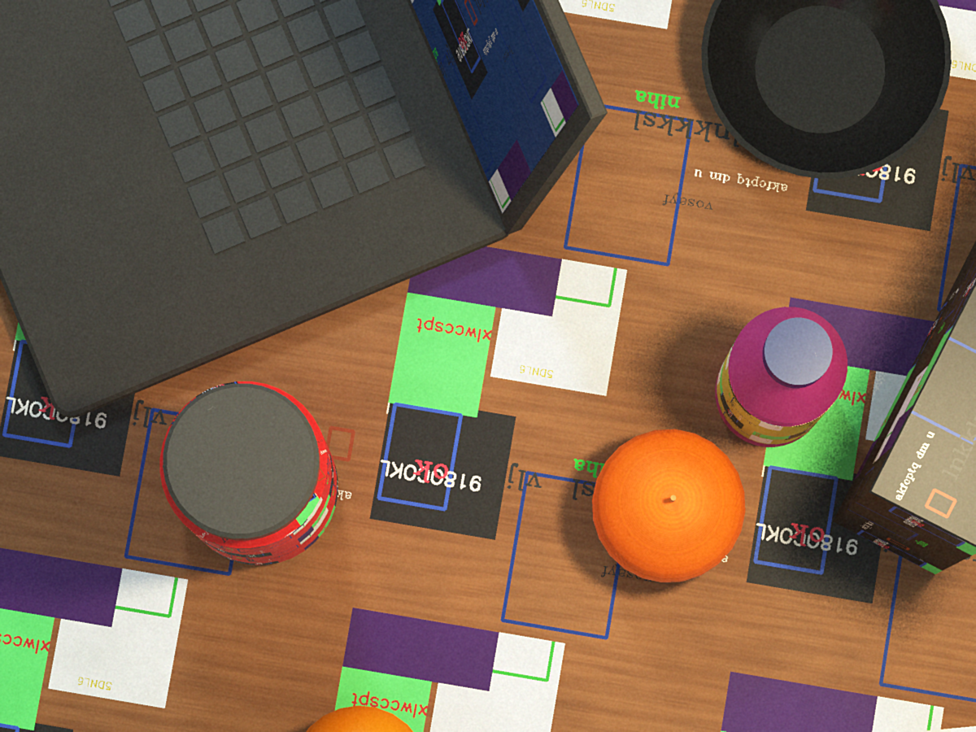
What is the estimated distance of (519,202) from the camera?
164.0 centimetres

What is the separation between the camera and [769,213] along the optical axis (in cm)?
169.8

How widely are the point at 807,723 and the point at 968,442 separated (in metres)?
0.209

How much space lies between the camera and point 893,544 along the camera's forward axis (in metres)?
1.647

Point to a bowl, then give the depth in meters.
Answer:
(826, 79), 1.702 meters

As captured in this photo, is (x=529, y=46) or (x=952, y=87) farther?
(x=952, y=87)

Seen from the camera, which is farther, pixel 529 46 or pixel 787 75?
pixel 787 75

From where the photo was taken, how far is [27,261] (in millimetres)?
1683

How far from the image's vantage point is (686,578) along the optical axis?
1637mm

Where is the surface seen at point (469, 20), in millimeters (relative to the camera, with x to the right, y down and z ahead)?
(-8, -159, 1600)

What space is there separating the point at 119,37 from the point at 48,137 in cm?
6.0

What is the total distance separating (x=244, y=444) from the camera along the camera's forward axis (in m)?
1.546

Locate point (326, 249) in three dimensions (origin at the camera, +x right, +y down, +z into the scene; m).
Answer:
(-0.078, -0.057, 1.684)

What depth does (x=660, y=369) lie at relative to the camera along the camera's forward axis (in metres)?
1.688

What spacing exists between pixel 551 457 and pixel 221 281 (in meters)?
0.181

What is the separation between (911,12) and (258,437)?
0.397 meters

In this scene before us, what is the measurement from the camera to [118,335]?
167.8cm
